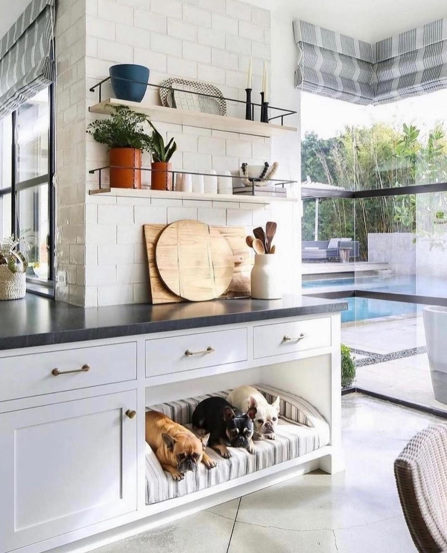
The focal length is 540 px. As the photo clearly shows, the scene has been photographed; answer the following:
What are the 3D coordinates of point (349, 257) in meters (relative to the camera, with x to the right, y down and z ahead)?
(0.94, -0.14, 3.97)

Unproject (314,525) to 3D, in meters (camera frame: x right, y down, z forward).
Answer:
(0.38, 1.05, 2.27)

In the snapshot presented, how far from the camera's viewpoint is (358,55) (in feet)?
12.2

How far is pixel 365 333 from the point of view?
4.02m

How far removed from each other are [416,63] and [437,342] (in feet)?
6.05

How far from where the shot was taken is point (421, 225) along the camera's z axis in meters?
3.65

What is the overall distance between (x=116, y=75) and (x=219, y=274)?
1.13 metres

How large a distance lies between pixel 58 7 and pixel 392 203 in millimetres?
2463

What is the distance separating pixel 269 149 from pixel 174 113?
82 cm

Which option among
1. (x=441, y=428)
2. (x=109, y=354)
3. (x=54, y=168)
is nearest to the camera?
(x=441, y=428)

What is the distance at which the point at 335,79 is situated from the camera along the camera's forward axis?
11.8ft

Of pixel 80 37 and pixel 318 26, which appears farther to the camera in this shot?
pixel 318 26

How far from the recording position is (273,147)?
336 centimetres

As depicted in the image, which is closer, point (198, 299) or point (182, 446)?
point (182, 446)

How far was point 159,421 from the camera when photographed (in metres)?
2.45

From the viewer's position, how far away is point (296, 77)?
3436 mm

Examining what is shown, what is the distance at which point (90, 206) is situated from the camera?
2.59 m

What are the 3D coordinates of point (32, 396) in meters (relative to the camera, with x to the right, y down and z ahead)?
(-0.66, 0.42, 1.86)

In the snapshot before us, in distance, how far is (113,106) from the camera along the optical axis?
2.55 meters

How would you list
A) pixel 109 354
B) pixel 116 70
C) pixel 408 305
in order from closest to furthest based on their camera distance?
pixel 109 354 < pixel 116 70 < pixel 408 305

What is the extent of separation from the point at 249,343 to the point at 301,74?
1.91 metres

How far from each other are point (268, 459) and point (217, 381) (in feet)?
1.93

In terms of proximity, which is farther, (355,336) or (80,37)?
(355,336)
